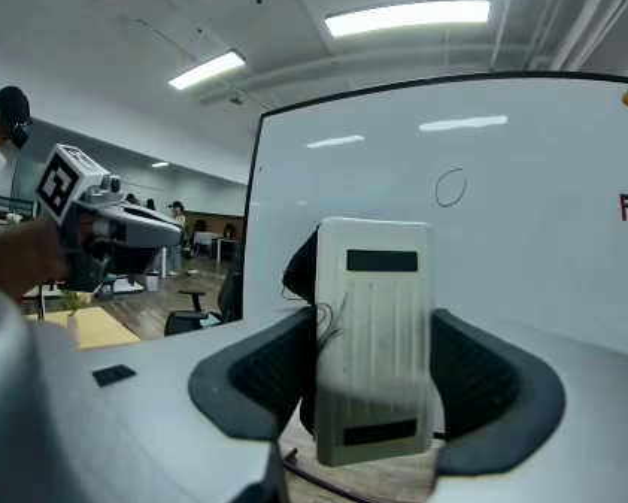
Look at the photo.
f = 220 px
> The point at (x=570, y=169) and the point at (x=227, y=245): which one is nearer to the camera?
the point at (x=570, y=169)
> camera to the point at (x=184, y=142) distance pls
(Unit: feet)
13.4 ft
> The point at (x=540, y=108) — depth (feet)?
0.9 ft
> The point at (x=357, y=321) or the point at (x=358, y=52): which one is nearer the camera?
the point at (x=357, y=321)
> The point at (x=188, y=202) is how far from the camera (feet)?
19.8 ft
